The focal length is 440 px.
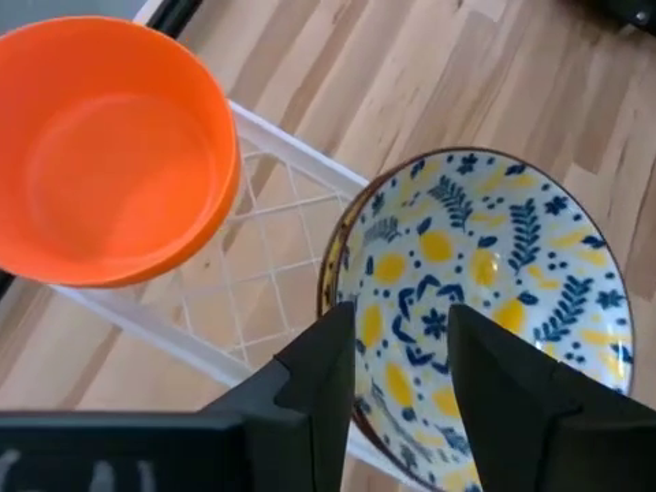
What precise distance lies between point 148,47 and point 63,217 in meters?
0.090

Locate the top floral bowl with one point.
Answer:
(491, 287)

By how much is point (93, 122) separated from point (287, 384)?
0.718 ft

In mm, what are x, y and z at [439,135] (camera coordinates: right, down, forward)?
(115, -113, 449)

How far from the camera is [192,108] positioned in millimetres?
229

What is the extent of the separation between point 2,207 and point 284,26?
0.341 m

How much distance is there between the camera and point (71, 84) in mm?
226

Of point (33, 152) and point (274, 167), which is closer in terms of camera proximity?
point (33, 152)

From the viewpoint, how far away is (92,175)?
22.7cm

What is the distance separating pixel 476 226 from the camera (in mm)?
188

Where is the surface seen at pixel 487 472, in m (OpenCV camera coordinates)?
(0.030, 0.043, 0.080)

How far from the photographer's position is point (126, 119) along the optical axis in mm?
235

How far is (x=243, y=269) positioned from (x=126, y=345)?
114 mm

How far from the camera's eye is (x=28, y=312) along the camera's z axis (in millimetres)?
385

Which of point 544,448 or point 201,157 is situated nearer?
point 544,448

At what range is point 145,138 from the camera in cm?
23.3

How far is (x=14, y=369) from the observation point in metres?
0.376

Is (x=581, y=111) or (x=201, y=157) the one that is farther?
(x=581, y=111)
